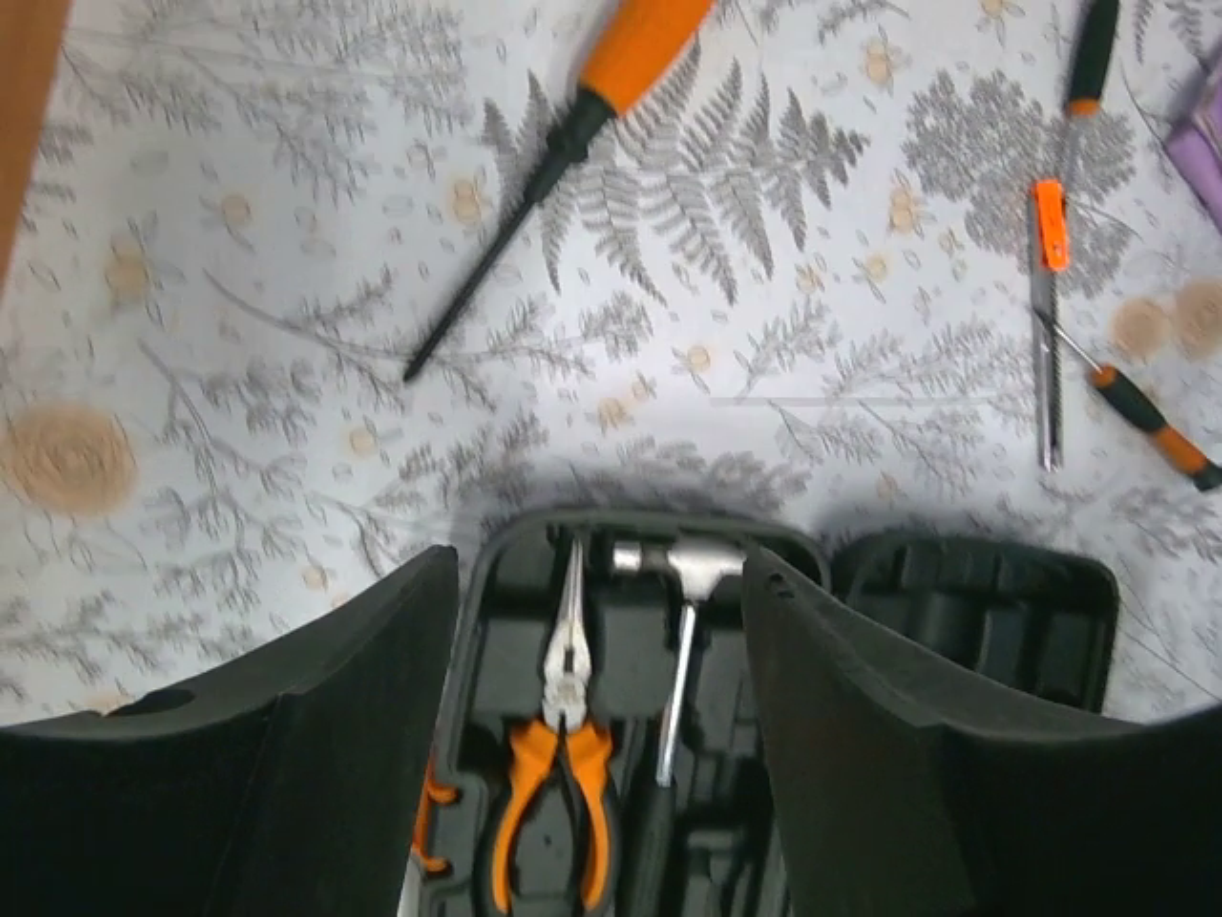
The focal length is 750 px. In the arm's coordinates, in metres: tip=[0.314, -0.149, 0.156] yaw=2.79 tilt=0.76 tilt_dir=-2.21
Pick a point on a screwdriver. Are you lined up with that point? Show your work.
Screwdriver: at (646, 33)
Going straight down, the gripper lands at: (504, 459)
Gap right in the picture ≈ 0.047 m
Gap up in the picture ≈ 0.150 m
Picture right, in the arm's axes = (cos(yaw), sin(yaw)) = (cos(2.79), sin(2.79)) = (-0.939, 0.344)
Picture up, in the arm's axes = (-sin(yaw), cos(yaw)) = (-0.344, -0.939)
Move = gap right × picture right + gap up × picture up = 0.047 × (-0.939, 0.344) + 0.150 × (-0.344, -0.939) = (-0.096, -0.125) m
Target = tip + move = (0.314, -0.149) + (-0.096, -0.125) = (0.218, -0.274) m
Distance to move = √((-0.096)² + (-0.125)²) = 0.158 m
Lined up (within 0.02 m)? 0.158 ≥ 0.02, so no
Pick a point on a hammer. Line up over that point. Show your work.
Hammer: at (697, 562)
Going straight down, the gripper lands at: (504, 459)
Gap right in the picture ≈ 0.069 m
Gap up in the picture ≈ -0.038 m
Picture right, in the arm's axes = (cos(yaw), sin(yaw)) = (cos(2.79), sin(2.79)) = (-0.939, 0.344)
Picture up, in the arm's axes = (-sin(yaw), cos(yaw)) = (-0.344, -0.939)
Move = gap right × picture right + gap up × picture up = 0.069 × (-0.939, 0.344) + (-0.038) × (-0.344, -0.939) = (-0.052, 0.059) m
Target = tip + move = (0.314, -0.149) + (-0.052, 0.059) = (0.262, -0.090) m
Distance to move = √((-0.052)² + 0.059²) = 0.079 m
Already lined up (within 0.02 m)? 0.079 ≥ 0.02, so no
